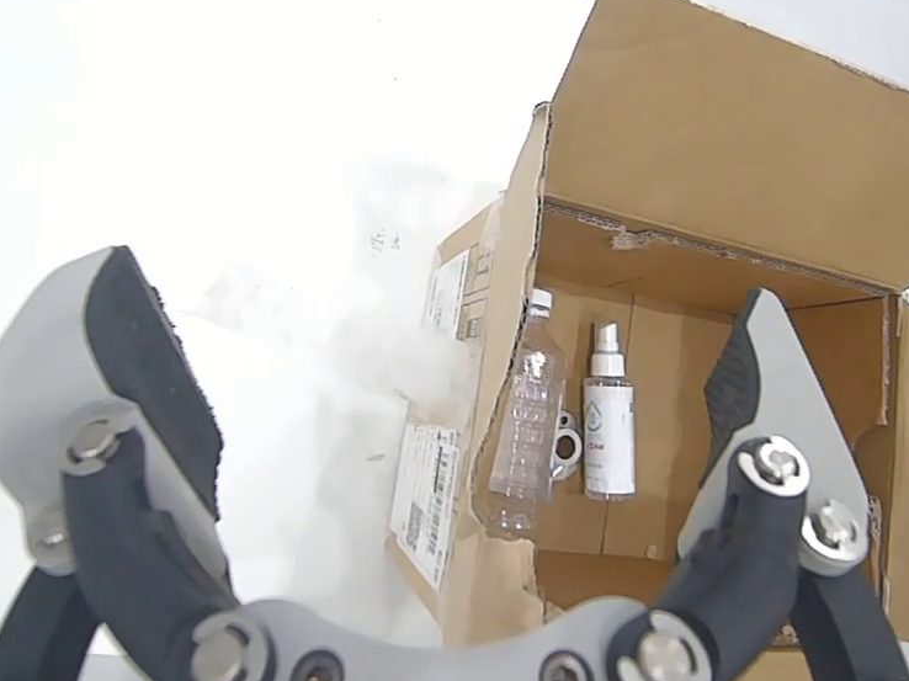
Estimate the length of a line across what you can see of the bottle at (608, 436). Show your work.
Actual span ≈ 13.5 cm
Endpoints: (607, 324), (610, 499)
Span in the image = √((610 - 607)² + (499 - 324)²) = 175 px
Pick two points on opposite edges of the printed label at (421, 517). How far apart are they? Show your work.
Actual span ≈ 8.3 cm
Endpoints: (417, 567), (430, 426)
Span in the image = √((430 - 417)² + (567 - 426)²) = 142 px
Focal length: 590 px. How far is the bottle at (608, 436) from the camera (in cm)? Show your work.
Depth = focal length × actual span / span in the image = 590 × 13.5 / 175 = 45.5 cm
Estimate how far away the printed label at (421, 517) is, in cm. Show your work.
Depth = focal length × actual span / span in the image = 590 × 8.3 / 142 = 34.5 cm
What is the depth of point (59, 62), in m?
0.420
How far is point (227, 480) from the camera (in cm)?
41.3
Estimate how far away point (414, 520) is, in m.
0.376
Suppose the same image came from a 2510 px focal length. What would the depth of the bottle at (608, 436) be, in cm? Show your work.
Depth = focal length × actual span / span in the image = 2510 × 13.5 / 175 = 193.6 cm
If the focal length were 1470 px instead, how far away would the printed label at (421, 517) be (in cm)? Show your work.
Depth = focal length × actual span / span in the image = 1470 × 8.3 / 142 = 85.9 cm
